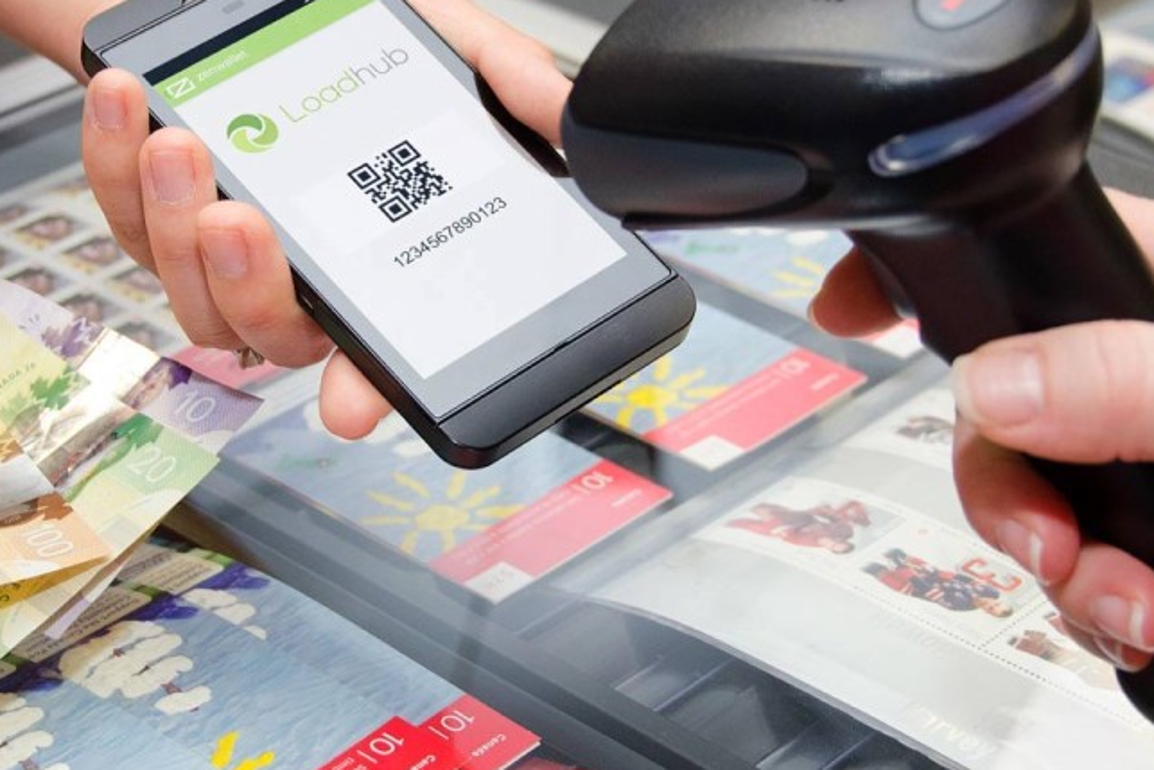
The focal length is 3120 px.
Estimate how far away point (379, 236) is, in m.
0.715
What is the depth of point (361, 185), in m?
0.724
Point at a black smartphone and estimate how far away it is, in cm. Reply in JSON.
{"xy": [397, 189], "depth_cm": 72.3}
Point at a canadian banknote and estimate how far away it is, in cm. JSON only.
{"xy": [45, 426], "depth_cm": 72.4}
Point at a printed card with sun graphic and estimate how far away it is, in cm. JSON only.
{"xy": [454, 499], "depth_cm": 72.8}
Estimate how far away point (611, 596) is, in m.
0.696
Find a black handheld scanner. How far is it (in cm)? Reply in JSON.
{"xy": [950, 223], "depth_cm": 59.7}
